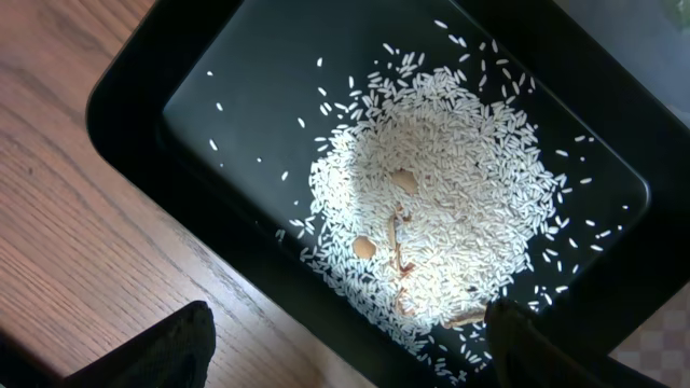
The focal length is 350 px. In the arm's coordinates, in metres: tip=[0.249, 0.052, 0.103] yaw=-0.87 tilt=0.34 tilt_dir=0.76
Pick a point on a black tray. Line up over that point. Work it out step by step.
Black tray: at (231, 208)
Where the gripper would land: (350, 230)
Error right in the picture ≈ -0.070 m
Error up in the picture ≈ 0.011 m
Picture right, in the arm's axes = (cos(yaw), sin(yaw)) = (cos(-0.87), sin(-0.87)) = (0.645, -0.764)
Picture up, in the arm's axes = (-sin(yaw), cos(yaw)) = (0.764, 0.645)
Move = error right · picture right + error up · picture up = -0.070 · (0.645, -0.764) + 0.011 · (0.764, 0.645) = (-0.037, 0.061) m
Target = tip + move = (0.249, 0.052) + (-0.037, 0.061) = (0.212, 0.113) m
Length of the move = √((-0.037)² + 0.061²) = 0.071 m
Lined up before moving (within 0.02 m)? 0.071 ≥ 0.02, so no
